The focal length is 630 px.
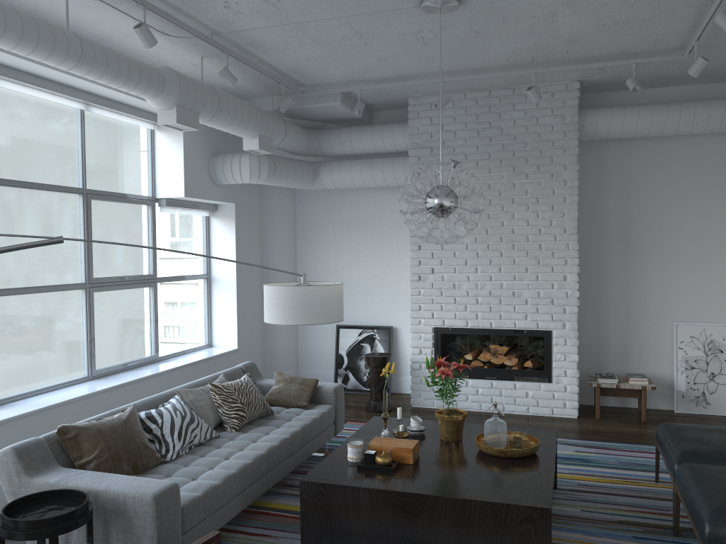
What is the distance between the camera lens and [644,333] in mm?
6373

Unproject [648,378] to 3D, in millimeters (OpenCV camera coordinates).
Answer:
(2894, 1082, 6377)

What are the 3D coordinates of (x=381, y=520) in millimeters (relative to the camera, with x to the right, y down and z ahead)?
(94, 1290, 3263)

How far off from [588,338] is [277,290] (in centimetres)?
437

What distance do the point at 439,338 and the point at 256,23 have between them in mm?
3536

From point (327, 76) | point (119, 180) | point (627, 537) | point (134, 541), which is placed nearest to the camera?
point (134, 541)

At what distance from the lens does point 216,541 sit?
2.82 meters

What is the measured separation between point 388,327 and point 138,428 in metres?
3.85

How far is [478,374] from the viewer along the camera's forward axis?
6.32 m

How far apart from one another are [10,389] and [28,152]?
795 cm

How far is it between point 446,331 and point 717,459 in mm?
3121

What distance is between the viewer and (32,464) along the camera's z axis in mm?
3161

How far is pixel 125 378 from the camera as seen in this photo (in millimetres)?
5245

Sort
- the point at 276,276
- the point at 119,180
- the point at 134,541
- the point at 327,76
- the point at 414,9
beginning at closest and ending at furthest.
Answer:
the point at 134,541 < the point at 414,9 < the point at 327,76 < the point at 276,276 < the point at 119,180

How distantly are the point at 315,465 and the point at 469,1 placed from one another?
3.45 m

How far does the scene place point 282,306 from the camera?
127 inches

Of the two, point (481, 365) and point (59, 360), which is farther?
point (59, 360)

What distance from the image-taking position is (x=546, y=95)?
601 cm

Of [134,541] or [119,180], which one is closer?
[134,541]

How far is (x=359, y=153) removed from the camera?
6.86 metres

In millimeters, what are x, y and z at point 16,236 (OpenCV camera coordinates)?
(-1393, -144, 2529)

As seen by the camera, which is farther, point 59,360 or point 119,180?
point 119,180

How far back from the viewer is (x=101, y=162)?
24.1 meters
